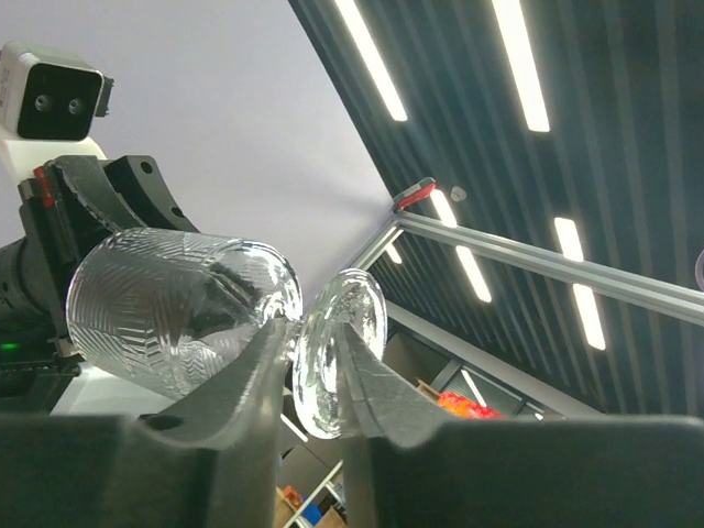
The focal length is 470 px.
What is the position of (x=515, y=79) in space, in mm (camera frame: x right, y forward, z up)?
(751, 2244, 853)

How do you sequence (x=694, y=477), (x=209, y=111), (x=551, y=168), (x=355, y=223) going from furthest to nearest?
(x=551, y=168) > (x=355, y=223) > (x=209, y=111) > (x=694, y=477)

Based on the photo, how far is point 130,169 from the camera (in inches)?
9.85

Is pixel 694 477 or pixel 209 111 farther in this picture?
pixel 209 111

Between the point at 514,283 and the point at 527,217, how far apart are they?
1.082 meters

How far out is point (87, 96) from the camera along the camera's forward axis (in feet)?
0.821

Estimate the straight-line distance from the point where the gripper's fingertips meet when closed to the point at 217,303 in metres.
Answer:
0.040

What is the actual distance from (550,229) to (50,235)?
10.255ft

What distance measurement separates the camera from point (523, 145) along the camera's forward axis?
103.96 inches

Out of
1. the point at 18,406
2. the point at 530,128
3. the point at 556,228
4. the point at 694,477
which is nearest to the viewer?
the point at 694,477

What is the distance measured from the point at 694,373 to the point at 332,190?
11.169 ft

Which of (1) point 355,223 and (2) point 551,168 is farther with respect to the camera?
(2) point 551,168

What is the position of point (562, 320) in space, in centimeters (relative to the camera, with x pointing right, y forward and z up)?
(170.9, 396.5, -46.3)

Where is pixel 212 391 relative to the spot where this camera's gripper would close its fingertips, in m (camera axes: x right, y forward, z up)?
(-0.014, -0.060, -0.004)

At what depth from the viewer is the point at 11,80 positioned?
0.224 m

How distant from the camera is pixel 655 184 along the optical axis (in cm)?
224.3

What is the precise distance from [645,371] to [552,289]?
0.909 meters

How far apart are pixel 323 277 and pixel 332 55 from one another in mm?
2657

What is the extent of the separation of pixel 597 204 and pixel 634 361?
174.8 centimetres

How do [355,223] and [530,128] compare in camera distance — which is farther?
[530,128]

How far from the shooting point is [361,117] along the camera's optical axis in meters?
3.594

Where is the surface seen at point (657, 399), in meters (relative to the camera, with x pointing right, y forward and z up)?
(2.397, 3.860, -1.072)

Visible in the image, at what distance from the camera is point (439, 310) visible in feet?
18.413

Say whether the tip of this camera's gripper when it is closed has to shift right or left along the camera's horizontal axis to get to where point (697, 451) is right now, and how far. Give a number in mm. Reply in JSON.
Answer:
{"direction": "right", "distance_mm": 37}

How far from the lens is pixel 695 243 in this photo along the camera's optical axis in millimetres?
2331

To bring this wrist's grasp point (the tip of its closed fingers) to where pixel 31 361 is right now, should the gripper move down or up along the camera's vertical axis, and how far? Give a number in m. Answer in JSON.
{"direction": "down", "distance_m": 0.042}

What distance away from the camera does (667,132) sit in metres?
1.998
